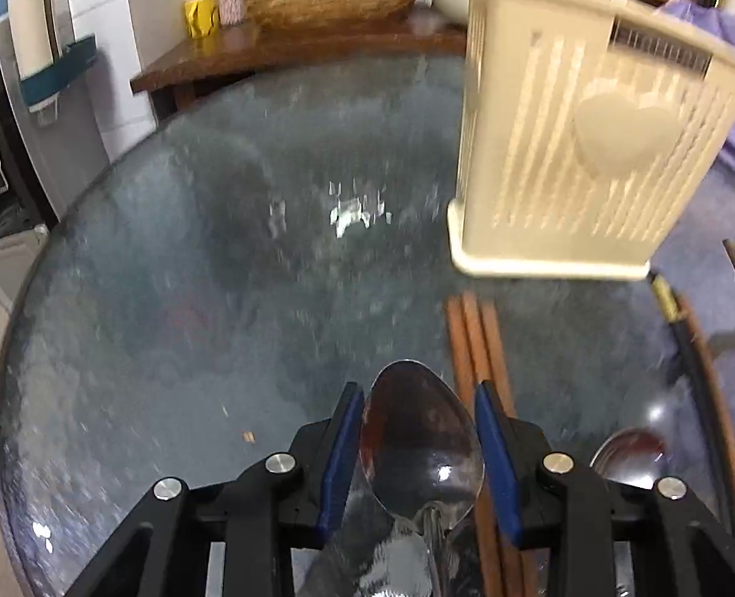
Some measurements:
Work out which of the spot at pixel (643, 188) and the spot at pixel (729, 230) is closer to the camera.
spot at pixel (643, 188)
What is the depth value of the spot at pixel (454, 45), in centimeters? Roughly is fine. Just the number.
56
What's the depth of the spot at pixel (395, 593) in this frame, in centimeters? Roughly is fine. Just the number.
12
